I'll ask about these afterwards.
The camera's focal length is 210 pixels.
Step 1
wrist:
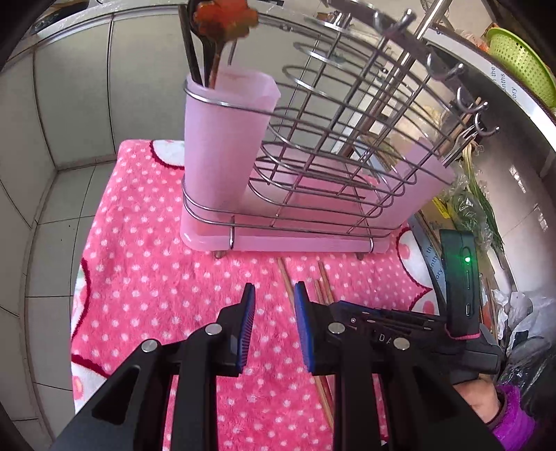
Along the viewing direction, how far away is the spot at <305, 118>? 93.2 centimetres
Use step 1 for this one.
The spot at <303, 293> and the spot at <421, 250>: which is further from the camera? The spot at <421, 250>
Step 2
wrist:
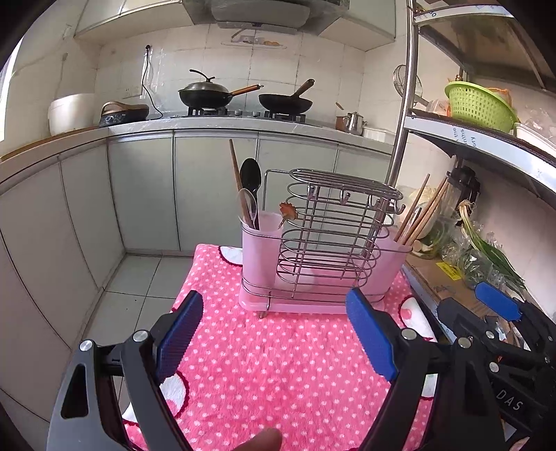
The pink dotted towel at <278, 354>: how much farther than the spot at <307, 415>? 8.5 centimetres
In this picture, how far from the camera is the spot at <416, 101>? 47.0 centimetres
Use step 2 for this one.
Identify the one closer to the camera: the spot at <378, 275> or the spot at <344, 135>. The spot at <378, 275>
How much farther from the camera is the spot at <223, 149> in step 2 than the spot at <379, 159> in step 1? 44.0 centimetres
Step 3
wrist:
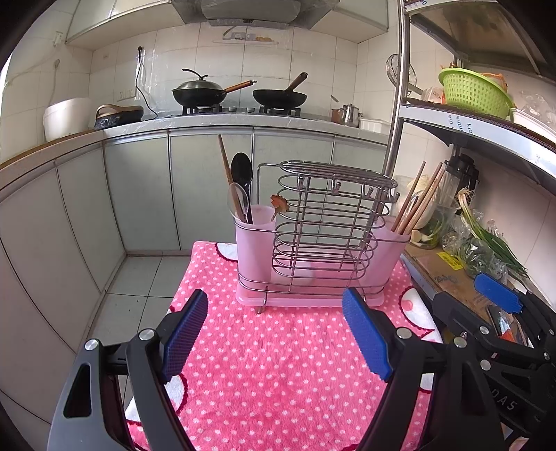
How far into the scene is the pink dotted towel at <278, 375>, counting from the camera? 25.2 centimetres
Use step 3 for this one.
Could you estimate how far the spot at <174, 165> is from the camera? 88.4 centimetres
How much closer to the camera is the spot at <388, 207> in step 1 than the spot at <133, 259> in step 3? 87.2 centimetres
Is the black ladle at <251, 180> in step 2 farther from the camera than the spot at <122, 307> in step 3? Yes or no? No
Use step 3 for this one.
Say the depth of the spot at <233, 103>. 123.8 centimetres
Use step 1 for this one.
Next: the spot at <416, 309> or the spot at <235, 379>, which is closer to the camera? The spot at <235, 379>
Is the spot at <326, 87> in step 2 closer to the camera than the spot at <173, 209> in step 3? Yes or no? No
